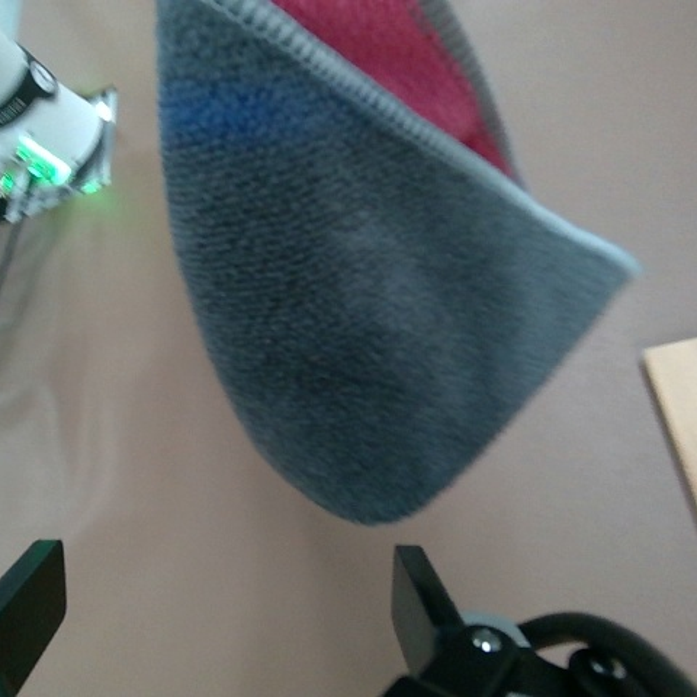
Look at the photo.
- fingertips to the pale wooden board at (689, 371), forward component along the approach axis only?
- Around 11.1 in forward.
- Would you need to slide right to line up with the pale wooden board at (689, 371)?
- Yep
